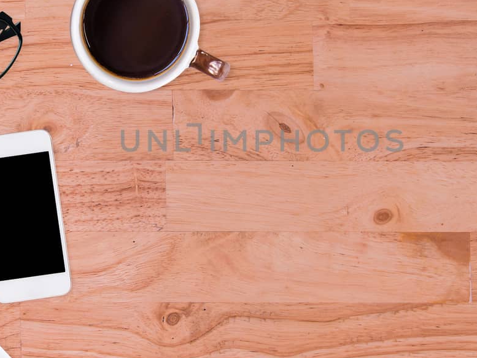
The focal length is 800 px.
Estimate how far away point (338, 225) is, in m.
0.608
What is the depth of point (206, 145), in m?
0.604
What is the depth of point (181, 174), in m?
0.605
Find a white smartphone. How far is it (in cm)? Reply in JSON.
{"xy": [23, 217], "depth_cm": 59.5}
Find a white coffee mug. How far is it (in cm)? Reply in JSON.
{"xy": [178, 62], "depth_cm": 55.1}
